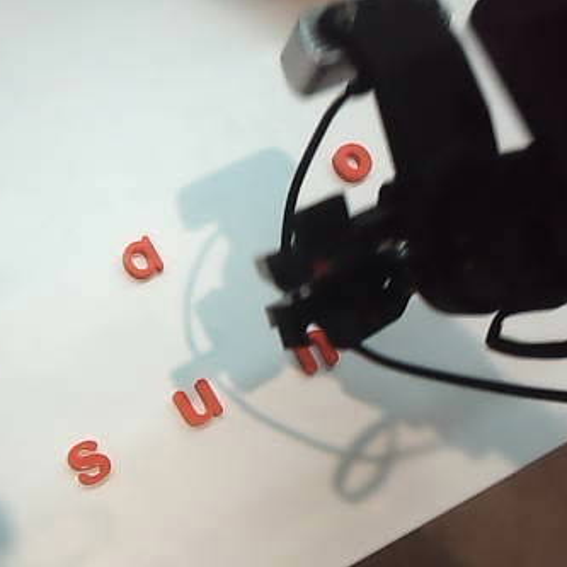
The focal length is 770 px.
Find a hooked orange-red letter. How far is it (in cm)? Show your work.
Location: (92, 463)
Opposite edges: (77, 443), (100, 480)
Span in the image = sqrt((100 - 77)**2 + (480 - 443)**2) = 44 px
True span ~ 2.4 cm
Distance from the camera = focal length * true span / span in the image = 770 * 2.4 / 44 = 42.0 cm
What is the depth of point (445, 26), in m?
0.294
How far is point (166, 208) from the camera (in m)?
0.468
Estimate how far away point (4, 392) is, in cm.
42.4
